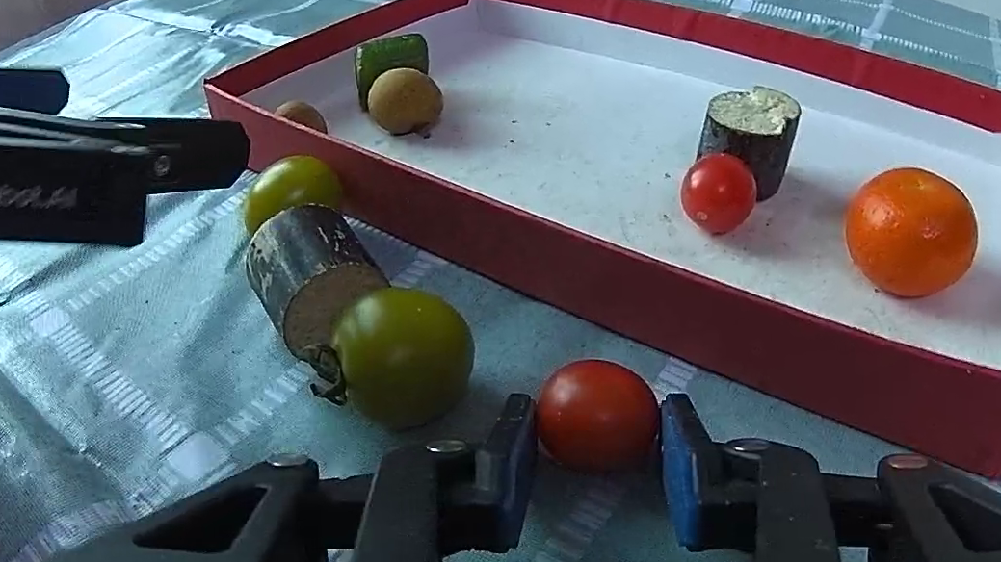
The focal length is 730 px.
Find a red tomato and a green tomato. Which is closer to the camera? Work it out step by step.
Red tomato: at (595, 413), depth ≈ 14.0 cm
Green tomato: at (403, 347), depth ≈ 16.1 cm
Comparison: 14.0 < 16.1
Closer to the camera: red tomato
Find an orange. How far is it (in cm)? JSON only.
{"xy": [911, 230], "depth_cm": 20.3}
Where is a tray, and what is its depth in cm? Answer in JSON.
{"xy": [553, 166], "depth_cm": 27.7}
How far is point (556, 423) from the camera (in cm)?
14.3
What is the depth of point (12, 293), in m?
0.197
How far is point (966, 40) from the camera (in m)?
0.463
